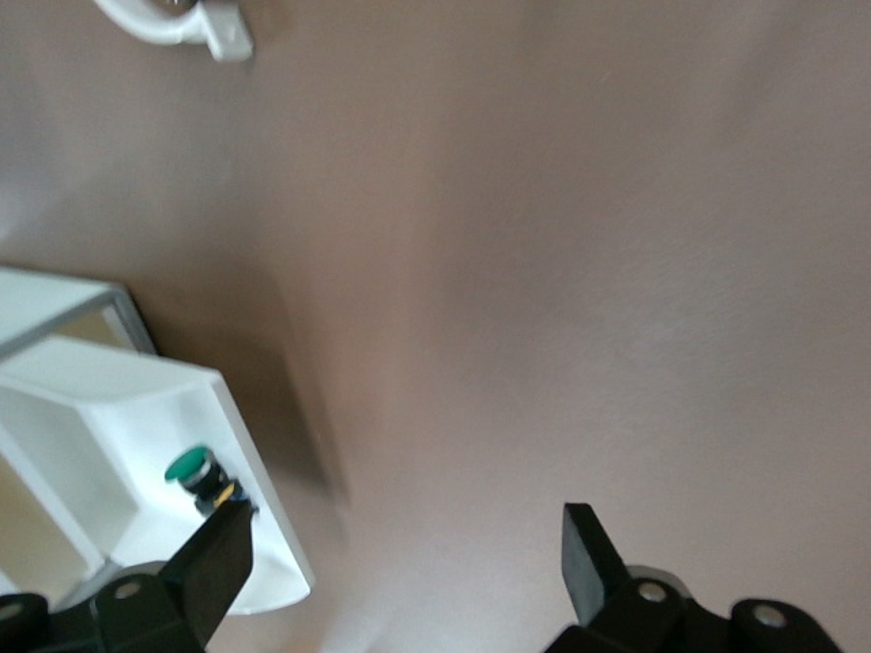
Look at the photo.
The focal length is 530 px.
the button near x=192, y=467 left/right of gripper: Left.
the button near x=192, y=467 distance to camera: 0.439 m.
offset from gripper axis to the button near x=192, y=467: Left 0.197 m, then down 0.075 m.
